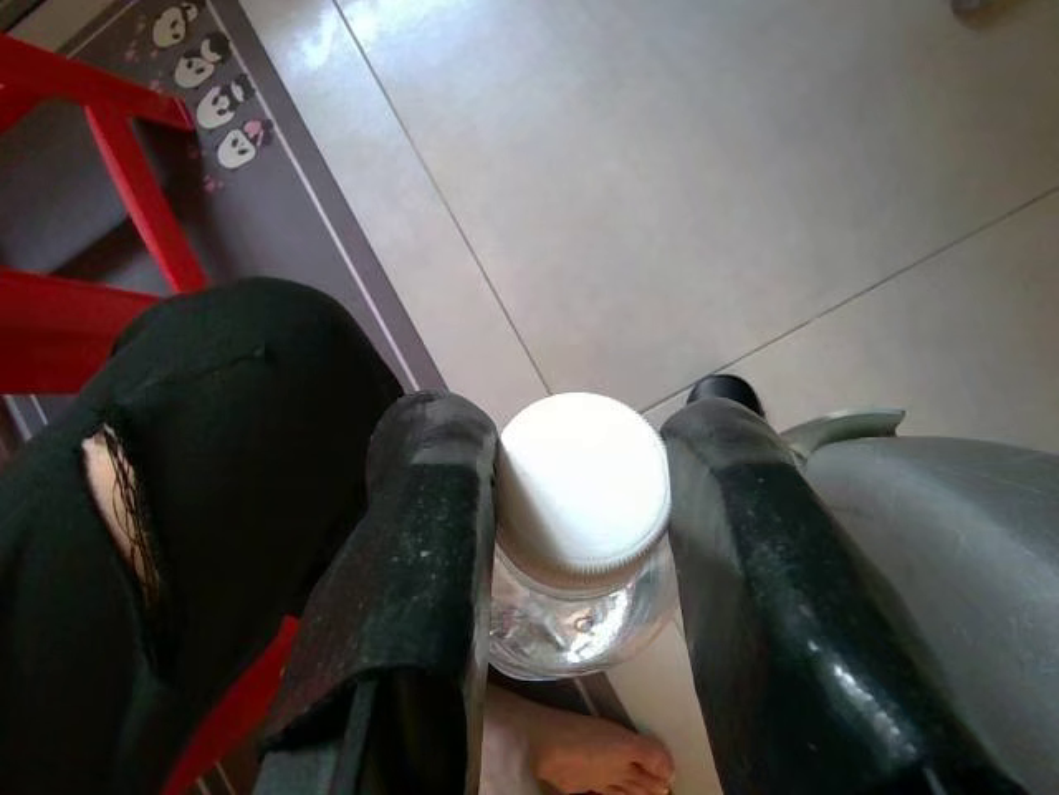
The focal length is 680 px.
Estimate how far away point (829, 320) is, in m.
0.586
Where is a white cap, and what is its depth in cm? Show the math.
Location: (583, 492)
Opposite edges: (583, 393), (583, 585)
Apparent span = 585 − 393 = 192 px
Actual span ≈ 2.7 cm
Depth = focal length × actual span ÷ apparent span = 680 × 2.7 ÷ 192 = 9.6 cm
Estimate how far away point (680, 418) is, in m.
0.094
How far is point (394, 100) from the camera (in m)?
0.663
